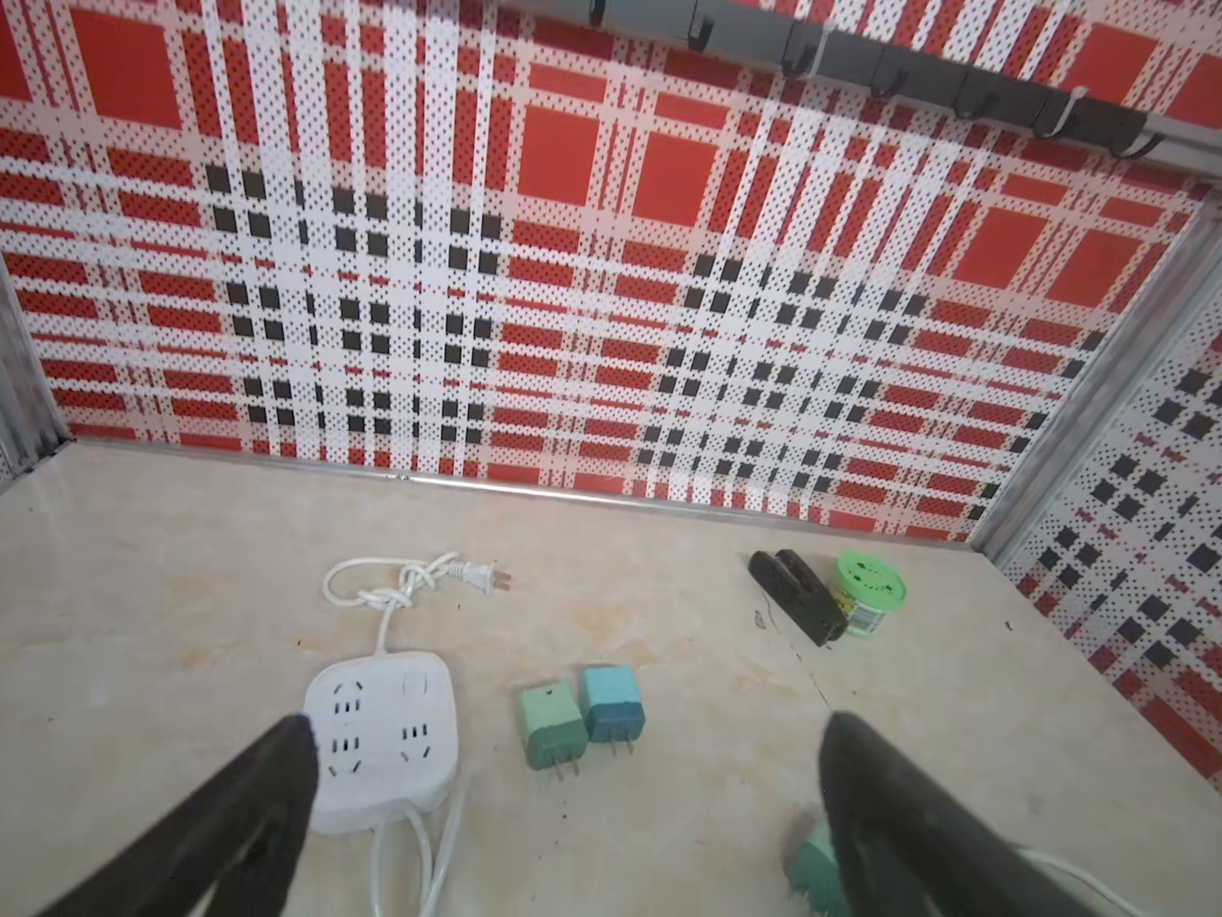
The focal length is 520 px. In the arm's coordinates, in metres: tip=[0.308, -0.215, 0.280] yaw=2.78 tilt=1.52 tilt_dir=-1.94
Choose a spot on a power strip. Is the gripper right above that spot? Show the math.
Power strip: at (379, 701)
Going straight down, the gripper lands: below the picture
Offset right in the picture ~ -0.080 m
Offset up in the picture ~ 0.173 m
Picture right, in the arm's axes = (cos(yaw), sin(yaw)) = (cos(2.78), sin(2.78)) = (-0.935, 0.354)
Picture up, in the arm's axes = (-sin(yaw), cos(yaw)) = (-0.354, -0.935)
Move = offset right * picture right + offset up * picture up = -0.080 * (-0.935, 0.354) + 0.173 * (-0.354, -0.935) = (0.014, -0.190) m
New position = tip + move = (0.308, -0.215) + (0.014, -0.190) = (0.322, -0.405) m
Length of the move = sqrt(0.014**2 + (-0.190)**2) = 0.191 m
Lined up (within 0.02 m)? 0.191 >= 0.02, so no
